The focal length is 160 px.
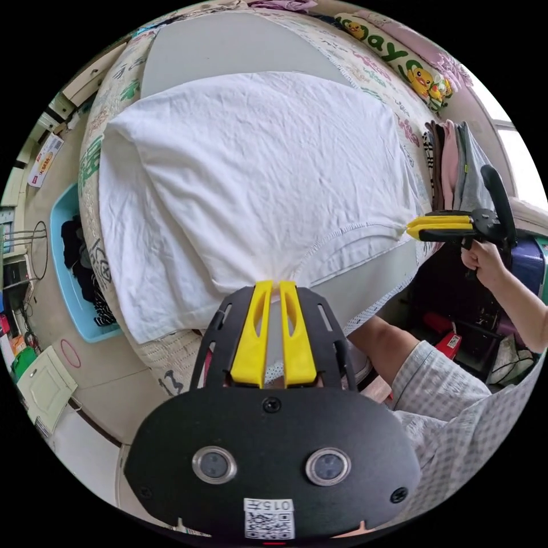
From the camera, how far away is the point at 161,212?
0.158 meters

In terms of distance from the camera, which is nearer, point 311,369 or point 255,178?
point 311,369

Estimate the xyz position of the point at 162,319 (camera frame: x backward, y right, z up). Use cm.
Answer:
(-18.0, -15.4, -5.4)

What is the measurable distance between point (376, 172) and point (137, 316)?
1.509 feet

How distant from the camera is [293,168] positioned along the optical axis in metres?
0.187

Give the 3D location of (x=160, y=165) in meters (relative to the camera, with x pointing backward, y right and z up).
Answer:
(-0.137, -0.146, 0.142)

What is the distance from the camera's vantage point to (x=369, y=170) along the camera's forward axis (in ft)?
0.728

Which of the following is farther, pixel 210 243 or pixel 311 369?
pixel 210 243

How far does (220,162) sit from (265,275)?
6.26 inches

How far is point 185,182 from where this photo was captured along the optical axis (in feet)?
0.518

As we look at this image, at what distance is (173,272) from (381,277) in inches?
13.72

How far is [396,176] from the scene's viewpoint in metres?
0.251

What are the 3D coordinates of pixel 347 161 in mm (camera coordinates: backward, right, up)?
(-207, 116, 193)

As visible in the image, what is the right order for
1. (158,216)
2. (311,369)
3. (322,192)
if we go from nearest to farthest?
(311,369) → (158,216) → (322,192)

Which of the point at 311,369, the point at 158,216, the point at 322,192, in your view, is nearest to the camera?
the point at 311,369

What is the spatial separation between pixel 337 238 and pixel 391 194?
0.186 metres

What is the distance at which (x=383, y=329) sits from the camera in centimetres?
40.2

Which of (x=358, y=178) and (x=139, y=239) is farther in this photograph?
(x=358, y=178)

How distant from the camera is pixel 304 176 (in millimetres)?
193

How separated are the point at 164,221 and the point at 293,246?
17.1cm

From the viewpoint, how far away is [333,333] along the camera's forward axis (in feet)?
0.259

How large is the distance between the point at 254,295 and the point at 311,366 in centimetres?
5.9

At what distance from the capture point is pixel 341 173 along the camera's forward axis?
207 mm
